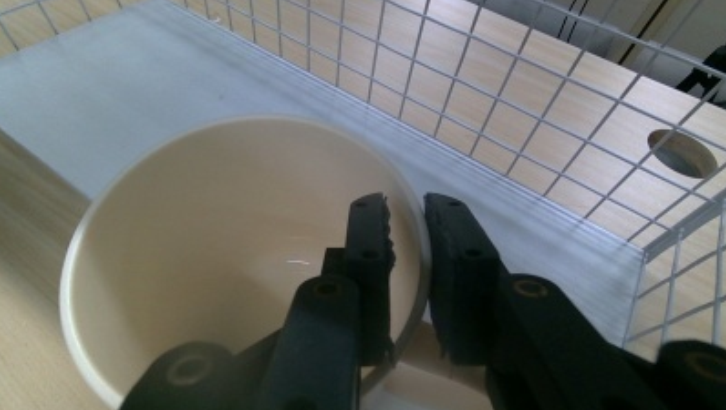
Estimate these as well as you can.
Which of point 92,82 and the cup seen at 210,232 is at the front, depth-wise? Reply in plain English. Comparing point 92,82 and the cup seen at 210,232, the smaller distance from the camera belongs to the cup seen at 210,232.
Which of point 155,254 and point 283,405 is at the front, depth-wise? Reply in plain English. Comparing point 155,254 and point 283,405, the smaller distance from the camera belongs to point 283,405.
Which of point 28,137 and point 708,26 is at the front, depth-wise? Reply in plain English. Comparing point 28,137 and point 708,26, the smaller distance from the camera belongs to point 28,137.
